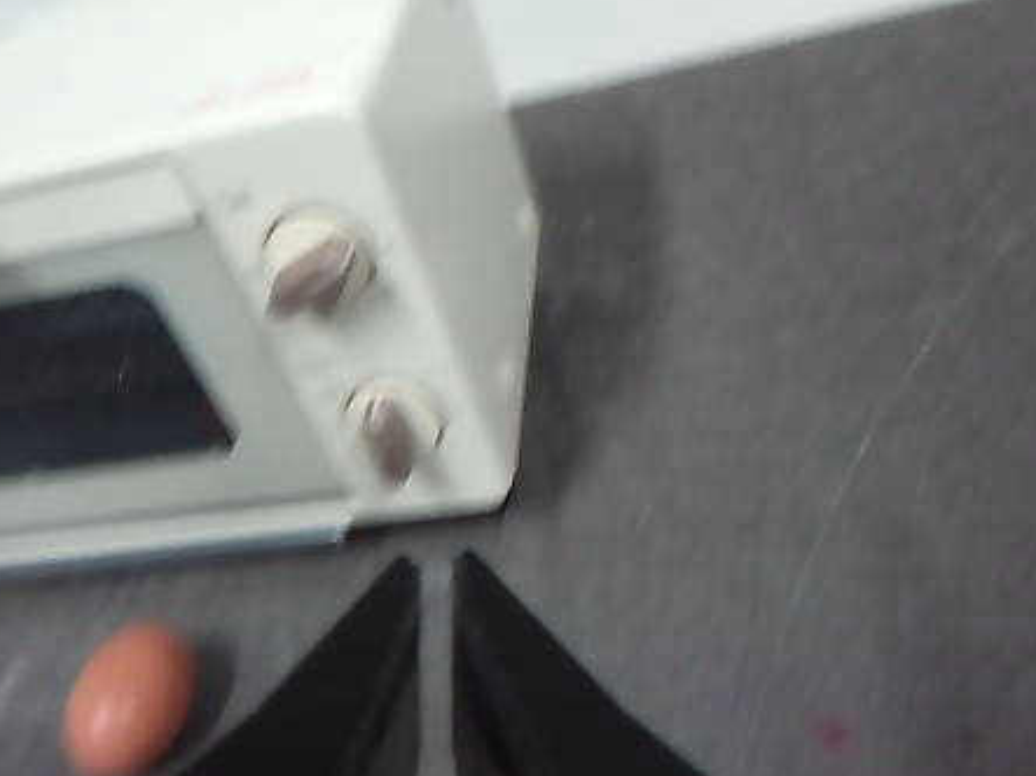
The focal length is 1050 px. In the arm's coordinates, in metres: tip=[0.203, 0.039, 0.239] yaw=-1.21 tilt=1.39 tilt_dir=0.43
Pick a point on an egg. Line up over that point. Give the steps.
Egg: pixel (134, 700)
Going straight down, the gripper lands: below the picture
Gap right in the picture ≈ -0.173 m
Gap up in the picture ≈ 0.161 m
Picture right, in the arm's axes = (cos(yaw), sin(yaw)) = (cos(-1.21), sin(-1.21)) = (0.353, -0.936)
Picture up, in the arm's axes = (-sin(yaw), cos(yaw)) = (0.936, 0.353)
Move = gap right × picture right + gap up × picture up = -0.173 × (0.353, -0.936) + 0.161 × (0.936, 0.353) = (0.090, 0.219) m
Goal = tip + move = (0.203, 0.039) + (0.090, 0.219) = (0.293, 0.258) m
Distance to move = √(0.090² + 0.219²) = 0.237 m
Lined up before moving (within 0.02 m)? 0.237 ≥ 0.02, so no
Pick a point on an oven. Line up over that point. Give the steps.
Oven: pixel (134, 267)
Going straight down, the gripper lands: below the picture
Gap right in the picture ≈ -0.123 m
Gap up in the picture ≈ 0.227 m
Picture right, in the arm's axes = (cos(yaw), sin(yaw)) = (cos(-1.21), sin(-1.21)) = (0.353, -0.936)
Picture up, in the arm's axes = (-sin(yaw), cos(yaw)) = (0.936, 0.353)
Move = gap right × picture right + gap up × picture up = -0.123 × (0.353, -0.936) + 0.227 × (0.936, 0.353) = (0.169, 0.195) m
Goal = tip + move = (0.203, 0.039) + (0.169, 0.195) = (0.372, 0.234) m
Distance to move = √(0.169² + 0.195²) = 0.258 m
Lined up before moving (within 0.02 m)? 0.258 ≥ 0.02, so no
